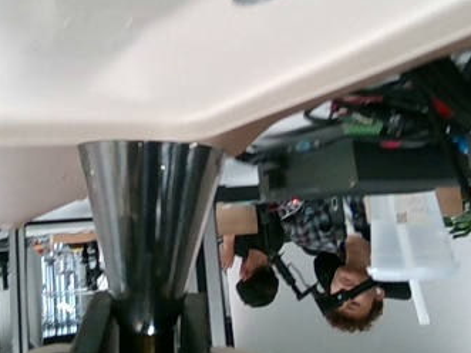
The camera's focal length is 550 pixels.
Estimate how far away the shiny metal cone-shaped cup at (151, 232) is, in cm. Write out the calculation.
True span ≈ 4.7 cm
Opposite edges: (151, 143), (151, 333)
Apparent span = 333 - 143 = 190 px
Depth = focal length * true span / apparent span = 550 * 4.7 / 190 = 13.6 cm
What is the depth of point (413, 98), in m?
0.356
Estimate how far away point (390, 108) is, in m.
0.369
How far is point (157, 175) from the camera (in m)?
0.129
